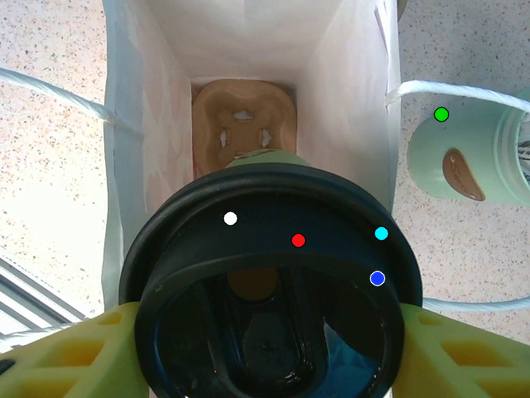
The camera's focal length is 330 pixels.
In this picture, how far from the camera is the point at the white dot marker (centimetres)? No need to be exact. 8 cm
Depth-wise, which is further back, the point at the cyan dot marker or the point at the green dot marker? the point at the green dot marker
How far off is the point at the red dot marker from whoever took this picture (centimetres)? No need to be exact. 7 cm
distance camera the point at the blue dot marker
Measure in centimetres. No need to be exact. 7 cm
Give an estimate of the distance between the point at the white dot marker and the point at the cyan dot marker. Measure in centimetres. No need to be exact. 4 cm
